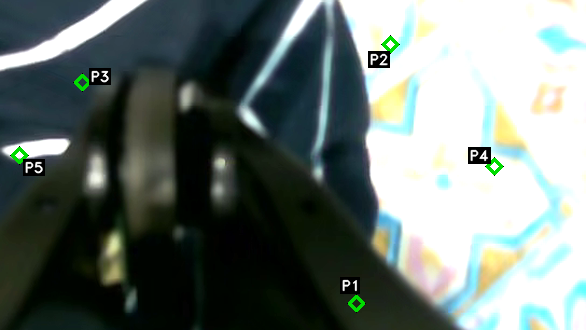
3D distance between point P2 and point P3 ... 11.8 centimetres
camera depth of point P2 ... 23.1 centimetres
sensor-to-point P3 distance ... 16.9 centimetres
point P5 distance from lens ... 16.2 centimetres
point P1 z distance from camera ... 6.7 centimetres
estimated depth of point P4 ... 24.4 centimetres
